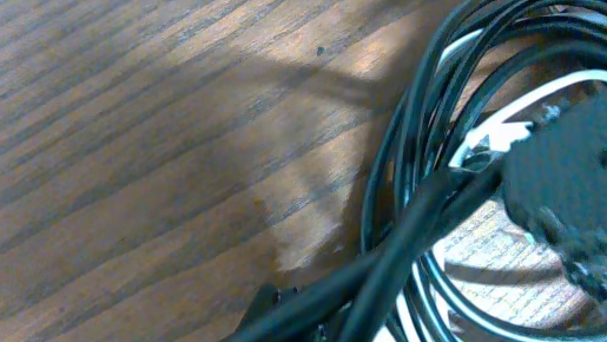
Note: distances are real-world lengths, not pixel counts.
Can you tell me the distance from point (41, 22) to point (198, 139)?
0.197 feet

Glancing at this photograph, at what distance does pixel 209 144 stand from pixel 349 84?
0.049m

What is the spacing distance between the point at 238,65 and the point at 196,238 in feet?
0.183

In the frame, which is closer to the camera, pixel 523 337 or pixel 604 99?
pixel 604 99

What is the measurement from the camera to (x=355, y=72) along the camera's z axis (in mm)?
126

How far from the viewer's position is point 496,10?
5.04 inches

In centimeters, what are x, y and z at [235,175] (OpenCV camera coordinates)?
(-2.1, 0.1, 11.8)

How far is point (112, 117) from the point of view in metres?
0.115

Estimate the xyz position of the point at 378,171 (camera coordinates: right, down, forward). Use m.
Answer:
(0.023, 0.000, 0.120)

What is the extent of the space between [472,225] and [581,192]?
0.255ft

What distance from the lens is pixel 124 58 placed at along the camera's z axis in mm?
116

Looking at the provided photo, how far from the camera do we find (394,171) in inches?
4.46

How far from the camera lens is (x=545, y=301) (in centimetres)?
12.8

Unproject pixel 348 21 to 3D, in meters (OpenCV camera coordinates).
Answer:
(0.015, -0.049, 0.127)

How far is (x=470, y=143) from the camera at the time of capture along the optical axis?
0.401ft

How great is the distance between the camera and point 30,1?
0.114 m

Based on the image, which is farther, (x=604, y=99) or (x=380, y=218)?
(x=380, y=218)

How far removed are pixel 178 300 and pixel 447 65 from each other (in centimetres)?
11.0

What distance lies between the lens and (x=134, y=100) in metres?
0.116

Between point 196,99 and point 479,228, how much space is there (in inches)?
3.94

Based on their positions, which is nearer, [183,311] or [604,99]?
[604,99]
